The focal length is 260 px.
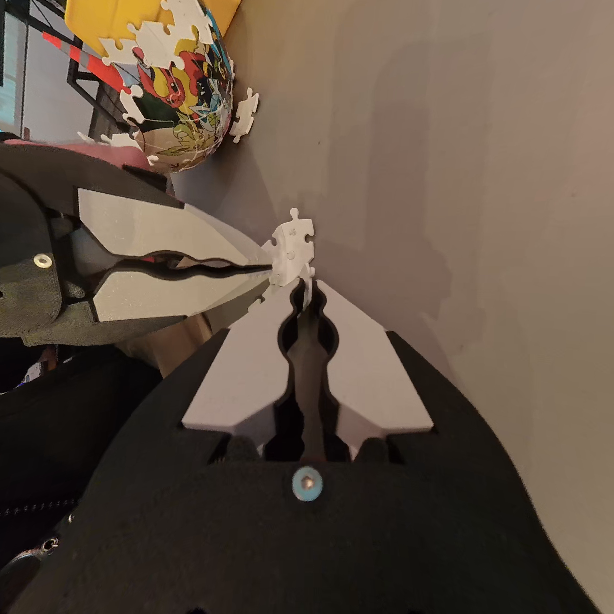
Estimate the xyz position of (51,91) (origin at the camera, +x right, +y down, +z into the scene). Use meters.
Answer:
(-3.118, -2.624, 3.138)

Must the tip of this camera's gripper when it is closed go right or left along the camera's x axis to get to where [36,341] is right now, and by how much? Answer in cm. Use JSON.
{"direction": "left", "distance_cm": 13.1}

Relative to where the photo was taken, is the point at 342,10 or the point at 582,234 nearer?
the point at 582,234

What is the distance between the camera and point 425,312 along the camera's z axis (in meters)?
0.116

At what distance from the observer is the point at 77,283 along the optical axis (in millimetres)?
123

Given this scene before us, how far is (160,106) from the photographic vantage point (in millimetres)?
158

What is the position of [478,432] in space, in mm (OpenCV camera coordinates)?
(42, 31, 63)

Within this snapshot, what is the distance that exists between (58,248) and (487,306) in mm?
184

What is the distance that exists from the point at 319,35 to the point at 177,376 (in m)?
0.216

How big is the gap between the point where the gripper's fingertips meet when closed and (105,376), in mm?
238

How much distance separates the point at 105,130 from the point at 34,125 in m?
0.867

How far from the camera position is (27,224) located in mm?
105

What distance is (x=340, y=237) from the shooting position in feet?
0.483

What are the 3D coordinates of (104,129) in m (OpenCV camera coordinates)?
(-2.574, -2.249, 3.273)

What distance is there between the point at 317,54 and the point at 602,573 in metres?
0.269

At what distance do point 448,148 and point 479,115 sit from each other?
0.048ft

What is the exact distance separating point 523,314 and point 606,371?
0.085ft

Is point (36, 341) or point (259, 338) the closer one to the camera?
point (259, 338)

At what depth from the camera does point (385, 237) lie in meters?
0.129

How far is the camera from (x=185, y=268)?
14.6 centimetres

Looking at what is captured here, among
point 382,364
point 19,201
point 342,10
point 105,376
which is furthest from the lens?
point 105,376

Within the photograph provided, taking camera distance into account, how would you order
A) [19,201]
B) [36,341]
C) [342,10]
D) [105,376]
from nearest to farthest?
1. [19,201]
2. [36,341]
3. [342,10]
4. [105,376]

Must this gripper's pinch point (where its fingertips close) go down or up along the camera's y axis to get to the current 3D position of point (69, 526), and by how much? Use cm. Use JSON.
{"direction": "down", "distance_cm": 5.5}

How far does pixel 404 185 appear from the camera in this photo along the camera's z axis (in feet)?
0.406

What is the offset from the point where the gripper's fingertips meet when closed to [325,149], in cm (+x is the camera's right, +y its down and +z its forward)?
(1.1, -8.1, 0.5)

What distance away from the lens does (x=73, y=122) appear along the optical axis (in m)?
3.363

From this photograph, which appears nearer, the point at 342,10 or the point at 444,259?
the point at 444,259
